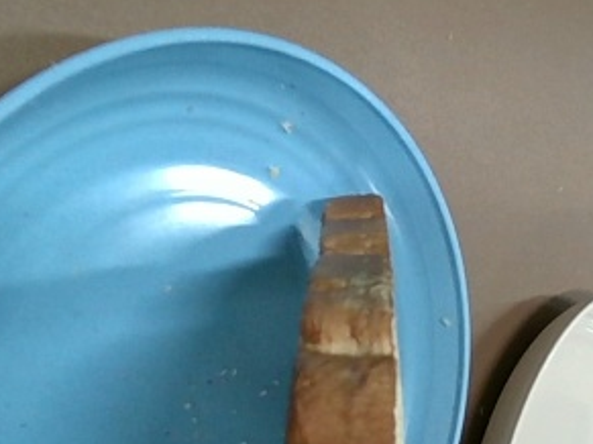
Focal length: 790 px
[INFO] the spot at pixel x=563, y=296 distance from lens (cm): 38.7
[INFO] the spot at pixel x=536, y=74 → the spot at pixel x=563, y=296 length (cm): 11.2
[INFO] distance camera to the spot at pixel x=329, y=314 (cm): 12.9
[INFO] the spot at pixel x=329, y=314 to the spot at pixel x=498, y=149 dist (cm): 22.4
[INFO] the spot at pixel x=498, y=149 distance from viewpoint (cm): 33.3
[INFO] more distant of the spot at pixel x=536, y=74 / the spot at pixel x=68, y=66: spot at pixel x=536, y=74
[INFO] lens-to-spot at pixel x=190, y=218 distance (cm): 21.9
[INFO] the spot at pixel x=190, y=218 to the spot at pixel x=188, y=341 dist (cm): 3.3
